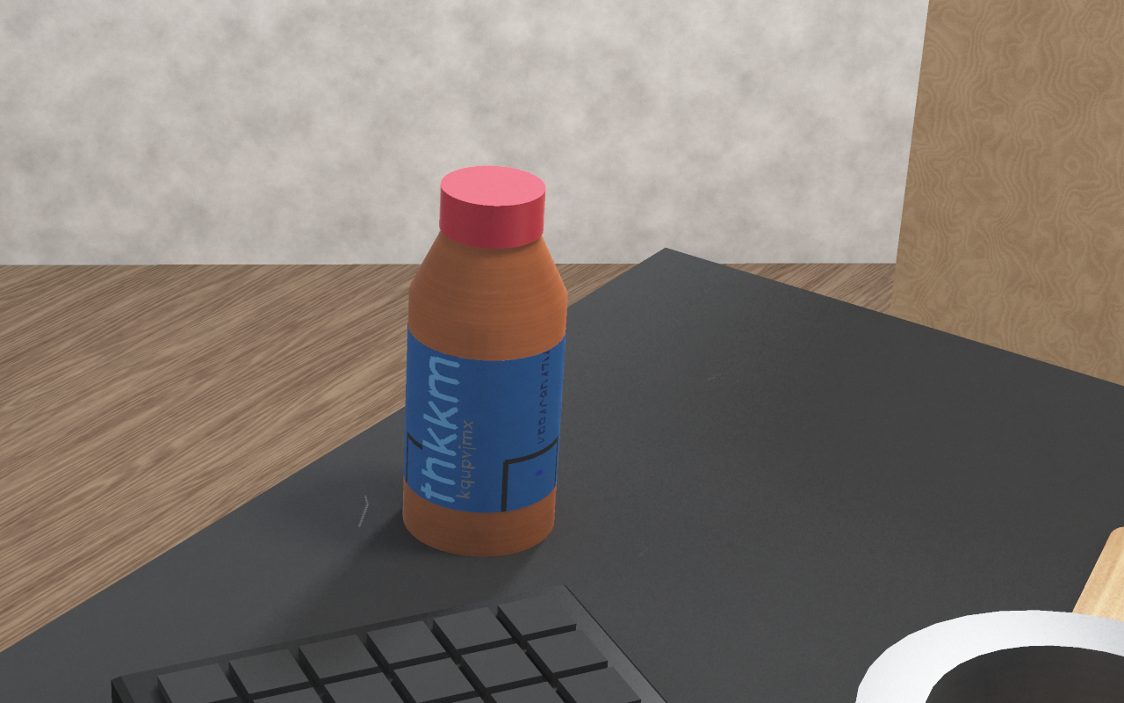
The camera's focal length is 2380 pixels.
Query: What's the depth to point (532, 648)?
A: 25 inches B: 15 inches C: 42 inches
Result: A
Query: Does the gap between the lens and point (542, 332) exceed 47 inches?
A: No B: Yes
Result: A
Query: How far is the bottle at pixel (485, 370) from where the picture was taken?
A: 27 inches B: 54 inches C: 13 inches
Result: A
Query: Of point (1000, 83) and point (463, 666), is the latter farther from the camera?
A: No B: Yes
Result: A
